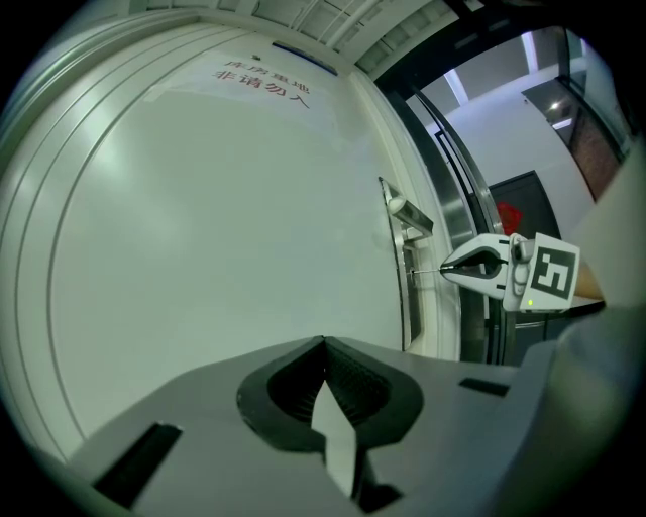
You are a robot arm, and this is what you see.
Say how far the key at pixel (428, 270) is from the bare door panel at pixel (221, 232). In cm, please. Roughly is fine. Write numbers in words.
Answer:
thirty-five centimetres
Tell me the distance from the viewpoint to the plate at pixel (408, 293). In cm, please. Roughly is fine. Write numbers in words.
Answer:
twenty-four centimetres
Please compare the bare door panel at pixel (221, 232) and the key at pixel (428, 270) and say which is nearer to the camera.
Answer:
the bare door panel
